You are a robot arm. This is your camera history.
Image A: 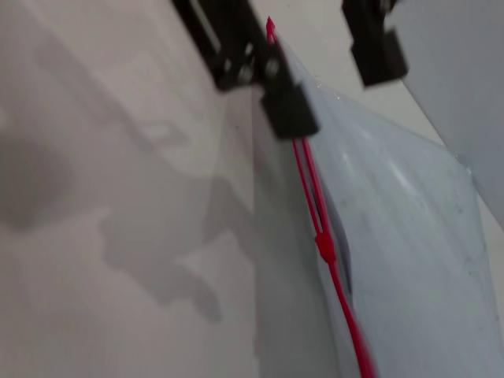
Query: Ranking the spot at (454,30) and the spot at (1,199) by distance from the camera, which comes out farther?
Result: The spot at (454,30).
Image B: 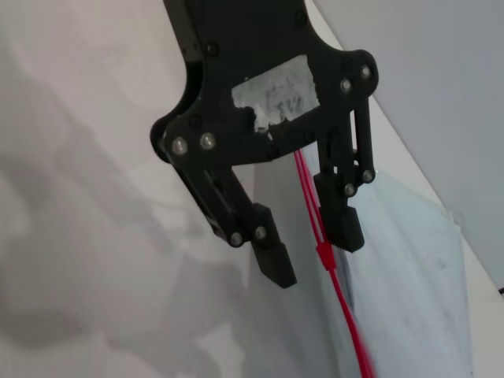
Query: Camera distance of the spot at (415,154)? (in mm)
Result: 476 millimetres.
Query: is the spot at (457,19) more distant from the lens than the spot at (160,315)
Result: Yes.
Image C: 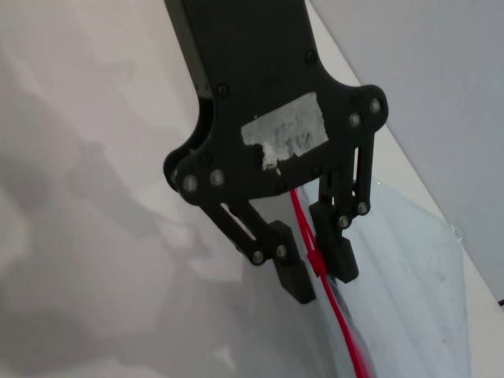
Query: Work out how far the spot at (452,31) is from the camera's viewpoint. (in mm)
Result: 421 millimetres.
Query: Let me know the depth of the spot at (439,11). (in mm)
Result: 429 millimetres.
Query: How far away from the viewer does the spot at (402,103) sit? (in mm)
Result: 479 millimetres.
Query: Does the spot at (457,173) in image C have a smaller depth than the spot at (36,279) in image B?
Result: No.
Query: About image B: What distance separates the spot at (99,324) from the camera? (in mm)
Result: 242 millimetres.
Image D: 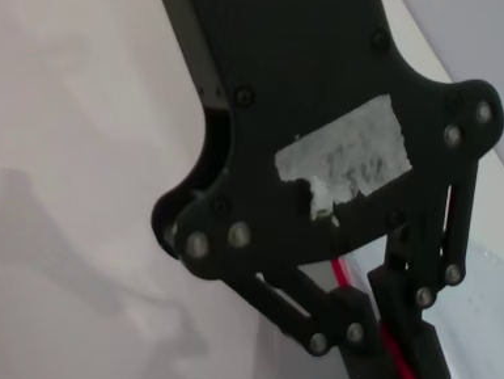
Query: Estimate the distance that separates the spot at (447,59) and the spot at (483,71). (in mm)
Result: 35 millimetres.
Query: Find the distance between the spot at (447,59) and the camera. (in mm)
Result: 533 millimetres.
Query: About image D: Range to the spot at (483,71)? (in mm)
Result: 506 millimetres.
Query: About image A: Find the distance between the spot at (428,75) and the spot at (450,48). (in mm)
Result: 31 millimetres.
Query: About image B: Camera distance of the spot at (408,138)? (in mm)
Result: 479 millimetres.
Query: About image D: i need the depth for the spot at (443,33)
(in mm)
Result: 533 millimetres.
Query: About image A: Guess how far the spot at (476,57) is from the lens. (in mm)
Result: 398 millimetres.
